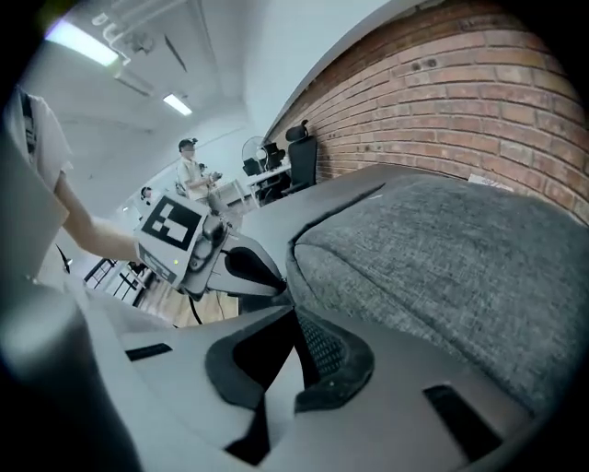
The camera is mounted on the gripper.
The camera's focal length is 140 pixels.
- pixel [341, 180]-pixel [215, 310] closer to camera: Pixel [341, 180].
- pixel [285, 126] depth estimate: 167 centimeters.
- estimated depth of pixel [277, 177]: 182 centimeters.
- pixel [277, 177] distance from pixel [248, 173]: 224 centimeters.
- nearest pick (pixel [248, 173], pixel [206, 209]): Pixel [206, 209].
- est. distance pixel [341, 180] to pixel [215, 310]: 150 centimeters.
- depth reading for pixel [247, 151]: 333 centimeters.
